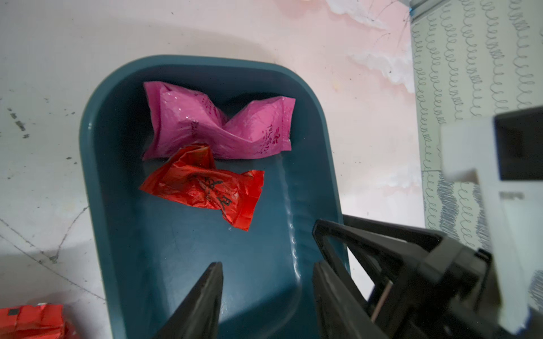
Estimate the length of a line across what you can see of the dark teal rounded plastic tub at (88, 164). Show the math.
True span ≈ 17.2 cm
Opposite edges: (87, 197), (338, 197)
Span in the image = 338 − 87 = 251 px
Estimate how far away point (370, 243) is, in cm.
13.0
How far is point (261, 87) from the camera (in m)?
0.165
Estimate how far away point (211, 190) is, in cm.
15.7
